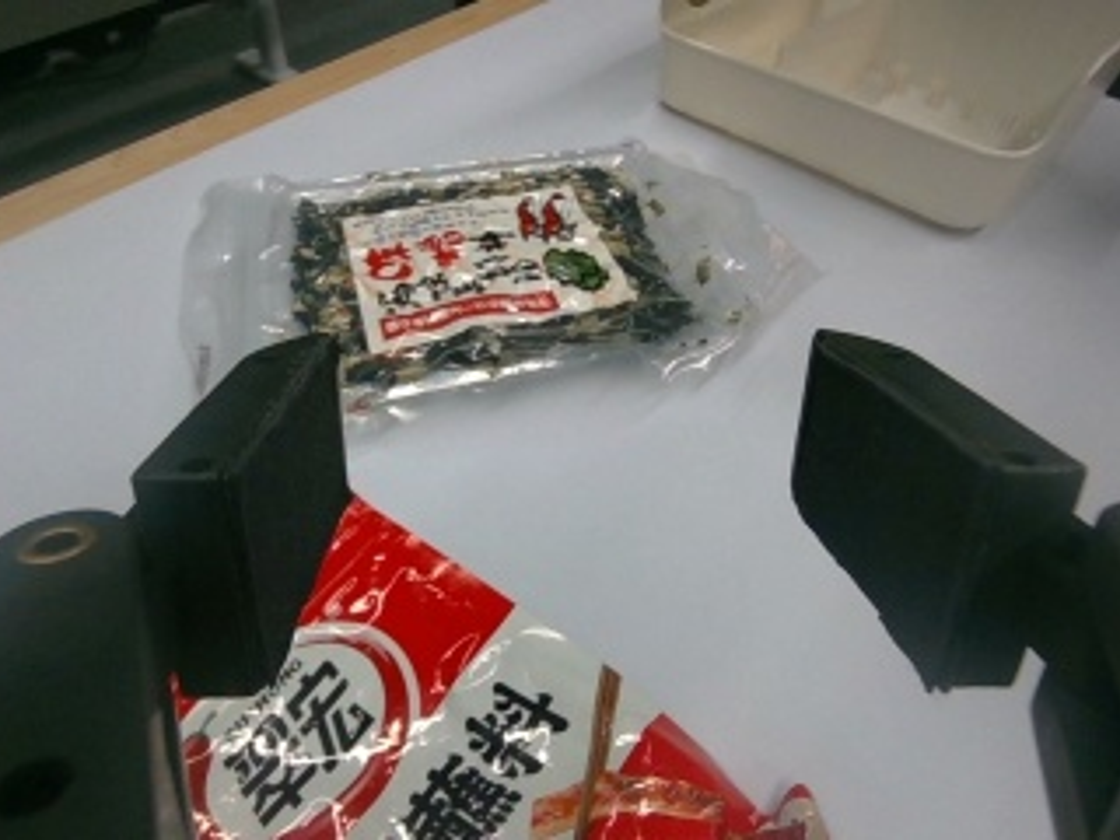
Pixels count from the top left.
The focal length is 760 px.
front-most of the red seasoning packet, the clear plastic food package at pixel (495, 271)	the red seasoning packet
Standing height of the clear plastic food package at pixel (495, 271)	2.3 centimeters
